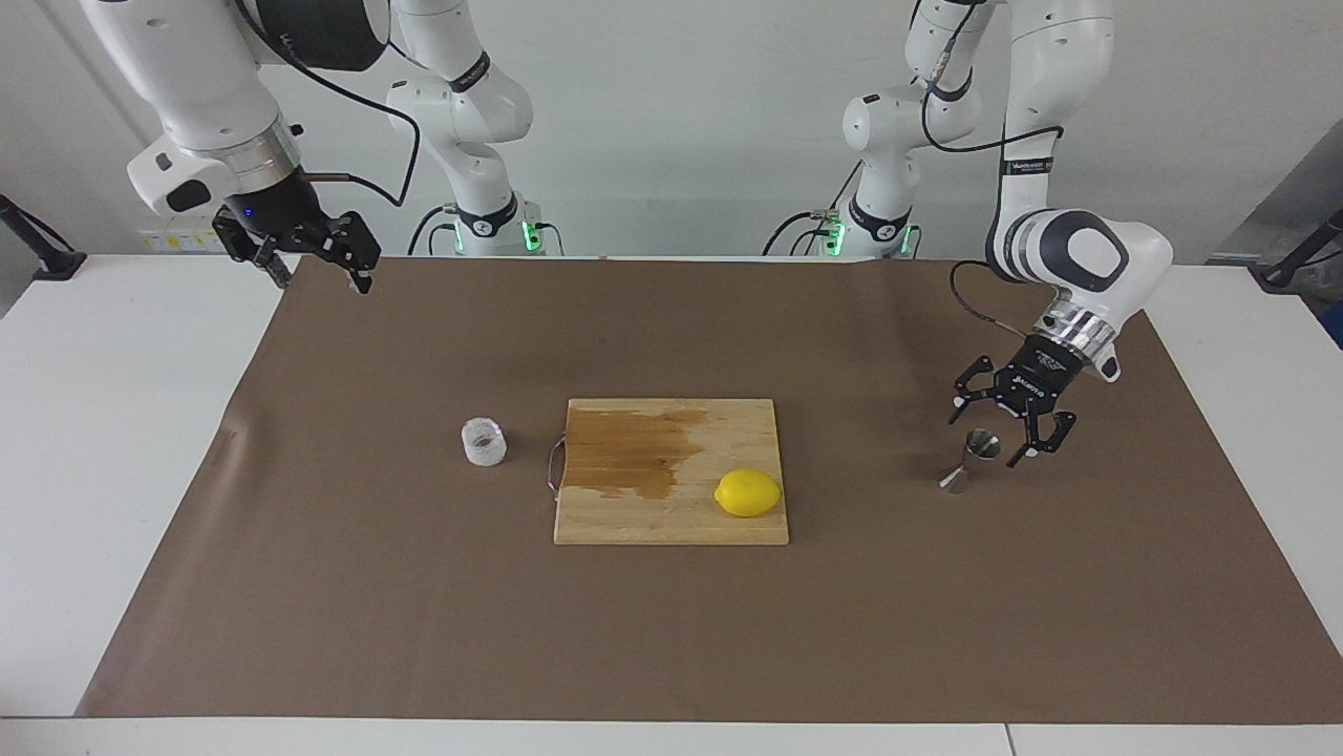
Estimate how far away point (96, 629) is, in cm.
82.8
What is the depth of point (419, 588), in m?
0.867
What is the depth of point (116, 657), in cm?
80.7
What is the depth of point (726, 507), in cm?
91.0
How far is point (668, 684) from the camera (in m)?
0.804
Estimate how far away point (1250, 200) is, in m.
1.964
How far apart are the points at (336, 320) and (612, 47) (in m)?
0.920
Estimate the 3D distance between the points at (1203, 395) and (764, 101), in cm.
115.4
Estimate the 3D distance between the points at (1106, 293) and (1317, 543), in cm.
53.5
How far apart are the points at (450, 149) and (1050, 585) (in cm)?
118.4
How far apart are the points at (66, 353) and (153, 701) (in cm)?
66.3
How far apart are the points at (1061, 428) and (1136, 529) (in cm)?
24.2
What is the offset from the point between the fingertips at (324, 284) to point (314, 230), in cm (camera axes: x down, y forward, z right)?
-4.0, -8.9, 3.8
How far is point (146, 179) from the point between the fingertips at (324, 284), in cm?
21.0
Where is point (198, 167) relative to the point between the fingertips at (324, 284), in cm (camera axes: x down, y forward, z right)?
-6.6, -20.0, 0.5
